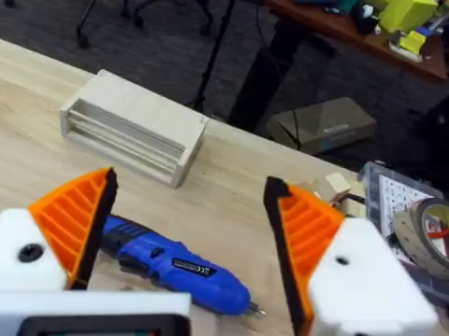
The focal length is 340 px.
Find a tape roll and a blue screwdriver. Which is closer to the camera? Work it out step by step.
Tape roll: pixel (448, 269), depth ≈ 42.9 cm
Blue screwdriver: pixel (153, 257), depth ≈ 37.6 cm
Depths: 37.6 < 42.9
Closer: blue screwdriver
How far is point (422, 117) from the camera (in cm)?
232.2
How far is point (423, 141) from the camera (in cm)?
222.0
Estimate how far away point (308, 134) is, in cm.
182.4
